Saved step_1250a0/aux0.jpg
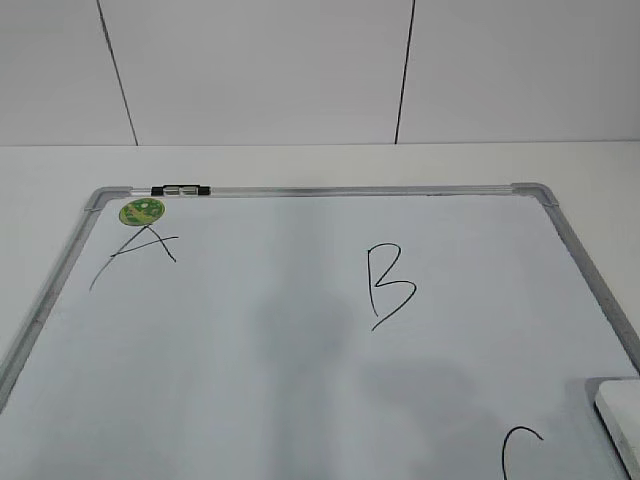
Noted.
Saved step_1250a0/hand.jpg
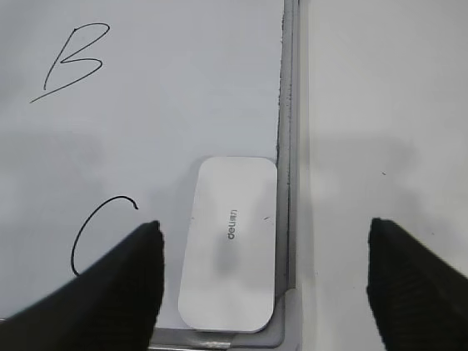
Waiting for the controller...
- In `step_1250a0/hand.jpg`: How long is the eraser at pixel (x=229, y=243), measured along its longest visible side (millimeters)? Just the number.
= 132
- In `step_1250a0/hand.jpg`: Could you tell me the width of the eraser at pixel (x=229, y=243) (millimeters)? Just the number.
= 62
